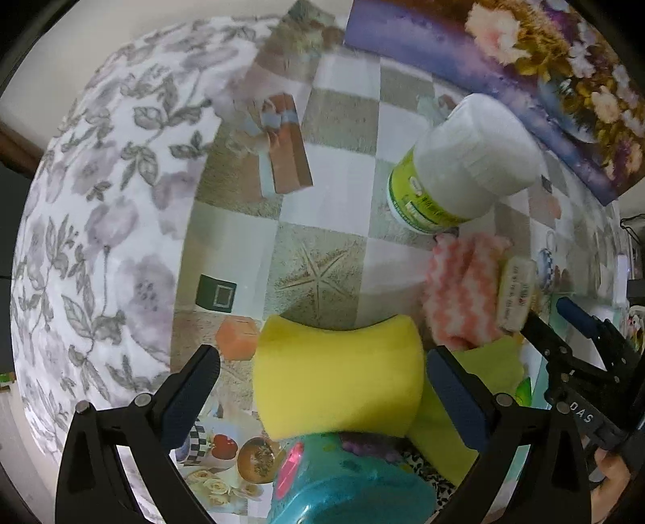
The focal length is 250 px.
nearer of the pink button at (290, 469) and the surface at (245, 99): The pink button at (290, 469).
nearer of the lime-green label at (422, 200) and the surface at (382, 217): The lime-green label at (422, 200).
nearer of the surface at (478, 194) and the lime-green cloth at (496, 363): The surface at (478, 194).
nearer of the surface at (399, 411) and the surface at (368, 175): The surface at (399, 411).
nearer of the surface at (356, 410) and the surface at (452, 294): The surface at (356, 410).
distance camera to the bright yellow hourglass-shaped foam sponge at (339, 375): 126 mm.
